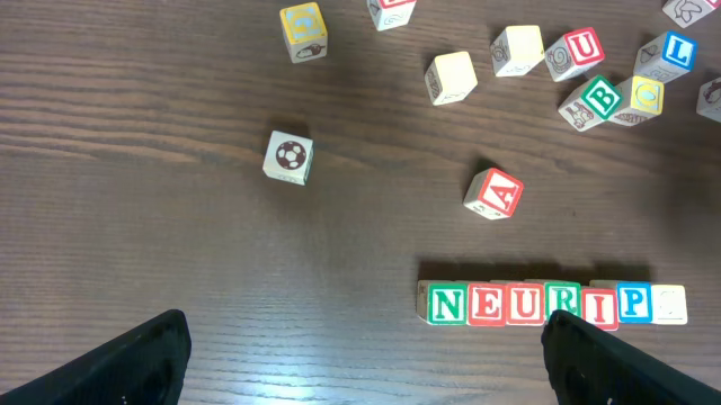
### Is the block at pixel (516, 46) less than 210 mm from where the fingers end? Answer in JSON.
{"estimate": false}

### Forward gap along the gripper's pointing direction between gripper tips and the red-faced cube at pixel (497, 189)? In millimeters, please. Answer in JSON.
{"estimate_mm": 184}

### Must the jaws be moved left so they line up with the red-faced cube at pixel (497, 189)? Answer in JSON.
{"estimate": false}

